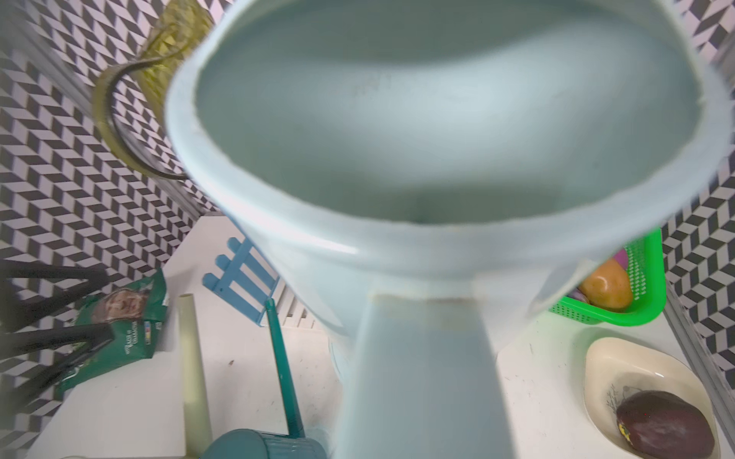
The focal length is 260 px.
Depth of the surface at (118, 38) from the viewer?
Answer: 463 mm.
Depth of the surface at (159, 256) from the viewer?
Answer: 735 mm.
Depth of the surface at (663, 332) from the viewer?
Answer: 419 mm.
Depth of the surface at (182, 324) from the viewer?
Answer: 342 mm.
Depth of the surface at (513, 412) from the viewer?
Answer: 73 mm.
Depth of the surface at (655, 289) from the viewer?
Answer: 378 mm.
